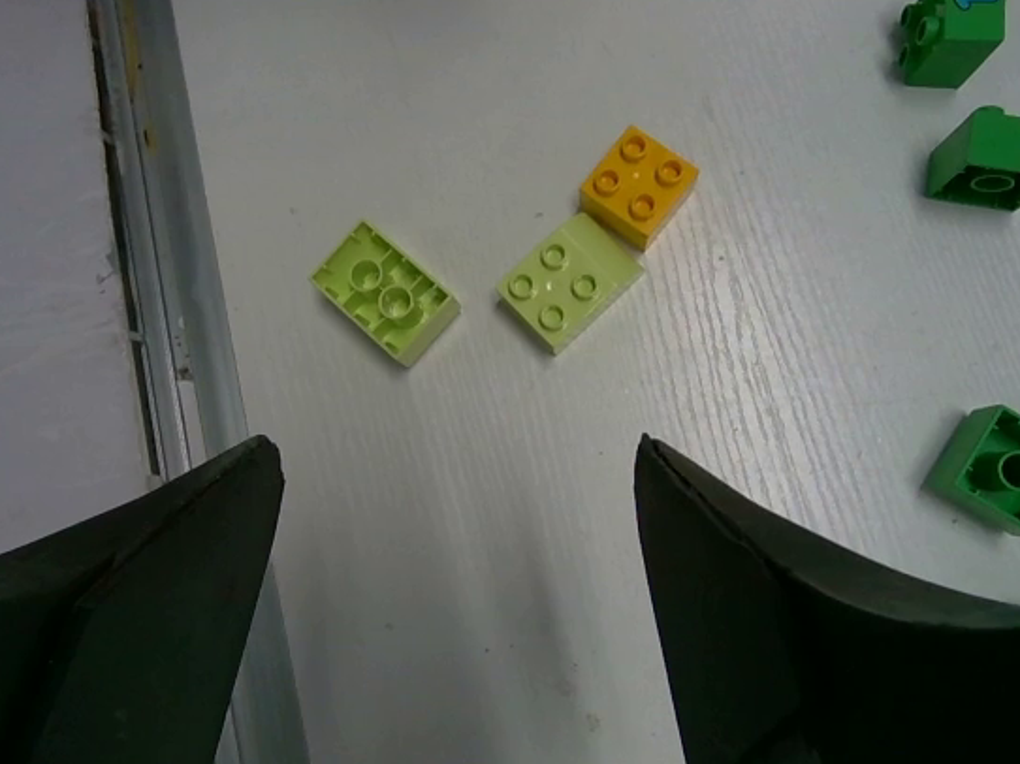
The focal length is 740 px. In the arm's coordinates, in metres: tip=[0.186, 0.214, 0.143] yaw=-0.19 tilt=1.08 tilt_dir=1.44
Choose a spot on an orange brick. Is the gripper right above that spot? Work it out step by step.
Orange brick: at (638, 183)
Going straight down, the gripper lands at: (512, 482)
Offset right in the image ≈ 0.049 m
Offset up in the image ≈ 0.107 m
Image right, in the arm's axes = (cos(yaw), sin(yaw)) = (cos(-0.19), sin(-0.19)) = (0.982, -0.189)
Image up, in the arm's axes = (-sin(yaw), cos(yaw)) = (0.189, 0.982)
Move = offset right × image right + offset up × image up = 0.049 × (0.982, -0.189) + 0.107 × (0.189, 0.982) = (0.068, 0.096) m
New position = tip + move = (0.186, 0.214) + (0.068, 0.096) = (0.254, 0.310) m
Distance to move = √(0.068² + 0.096²) = 0.118 m
Lined up (within 0.02 m)? 0.118 ≥ 0.02, so no
